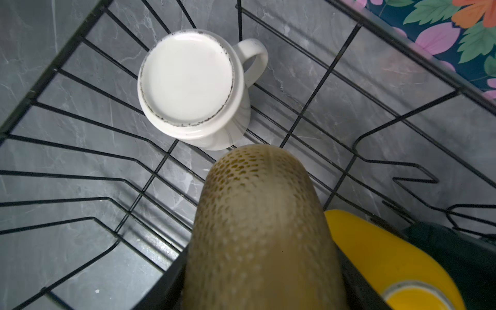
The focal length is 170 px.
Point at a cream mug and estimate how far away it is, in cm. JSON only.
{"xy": [193, 81], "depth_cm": 12.6}
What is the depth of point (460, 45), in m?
0.23
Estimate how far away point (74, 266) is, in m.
0.21
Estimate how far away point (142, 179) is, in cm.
22.2
